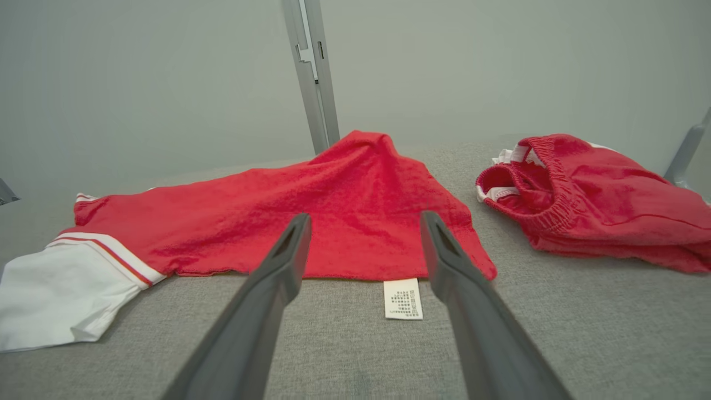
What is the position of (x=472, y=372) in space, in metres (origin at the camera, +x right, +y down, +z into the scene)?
(0.027, 0.040, 0.062)

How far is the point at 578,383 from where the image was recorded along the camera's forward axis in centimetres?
14.5

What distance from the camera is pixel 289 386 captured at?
160 mm

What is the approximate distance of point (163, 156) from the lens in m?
0.736

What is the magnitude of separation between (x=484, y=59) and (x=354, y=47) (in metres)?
0.300

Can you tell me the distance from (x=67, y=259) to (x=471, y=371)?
0.329 metres

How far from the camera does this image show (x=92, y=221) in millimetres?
283

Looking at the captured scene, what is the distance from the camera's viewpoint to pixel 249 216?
0.837ft

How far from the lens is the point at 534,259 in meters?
0.215

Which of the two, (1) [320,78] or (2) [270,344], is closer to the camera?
(2) [270,344]

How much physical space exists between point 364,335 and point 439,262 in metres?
0.121

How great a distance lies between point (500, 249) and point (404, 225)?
81mm

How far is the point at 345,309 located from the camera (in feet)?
0.641

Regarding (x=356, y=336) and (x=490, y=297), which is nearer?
(x=490, y=297)

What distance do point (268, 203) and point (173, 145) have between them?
62.6 centimetres

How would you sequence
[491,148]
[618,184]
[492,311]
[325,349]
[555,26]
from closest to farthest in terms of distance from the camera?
1. [492,311]
2. [325,349]
3. [618,184]
4. [491,148]
5. [555,26]

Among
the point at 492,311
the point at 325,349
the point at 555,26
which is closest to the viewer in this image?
the point at 492,311

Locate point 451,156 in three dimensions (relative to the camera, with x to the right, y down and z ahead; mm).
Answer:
(135, -59, 382)

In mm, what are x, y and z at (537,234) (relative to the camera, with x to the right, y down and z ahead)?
(142, 28, 210)

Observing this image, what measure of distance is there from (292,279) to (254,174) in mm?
246

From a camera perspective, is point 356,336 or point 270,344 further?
point 356,336

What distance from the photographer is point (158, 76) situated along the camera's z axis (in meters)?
0.626

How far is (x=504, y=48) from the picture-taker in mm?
607
